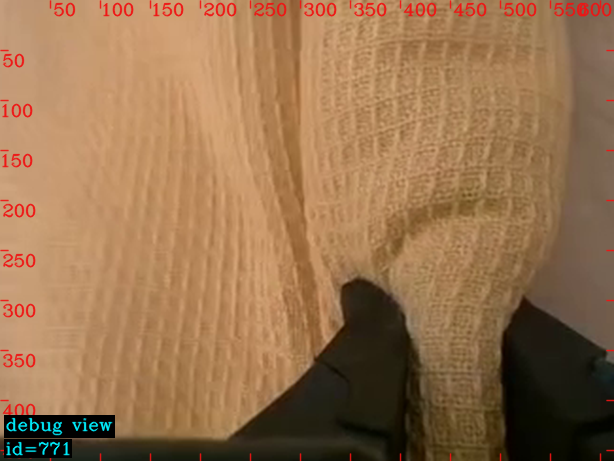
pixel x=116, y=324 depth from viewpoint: 13.2 cm
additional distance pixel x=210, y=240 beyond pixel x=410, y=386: 4.7 cm
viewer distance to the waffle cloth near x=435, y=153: 9.2 cm
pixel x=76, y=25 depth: 15.5 cm
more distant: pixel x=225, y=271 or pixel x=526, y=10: pixel x=225, y=271
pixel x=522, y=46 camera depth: 9.7 cm
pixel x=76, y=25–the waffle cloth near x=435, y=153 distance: 10.5 cm
